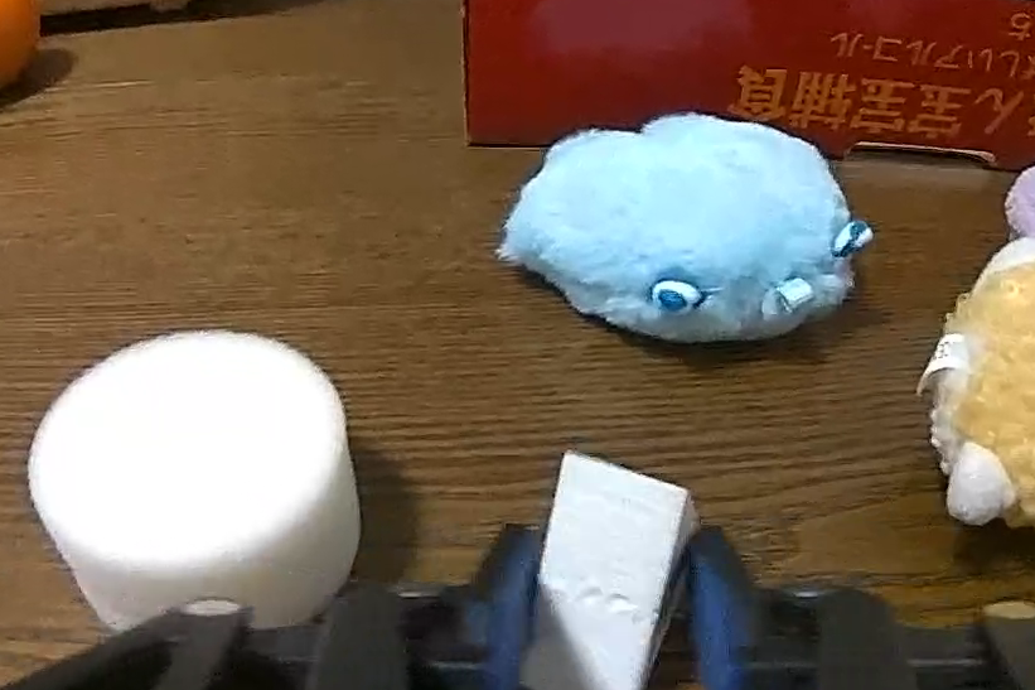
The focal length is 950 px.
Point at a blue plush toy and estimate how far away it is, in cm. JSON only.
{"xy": [686, 228], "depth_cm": 21.4}
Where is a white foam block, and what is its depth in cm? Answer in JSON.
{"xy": [617, 535], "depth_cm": 13.7}
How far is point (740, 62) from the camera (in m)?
0.291
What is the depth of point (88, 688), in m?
0.076
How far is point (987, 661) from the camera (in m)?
0.088
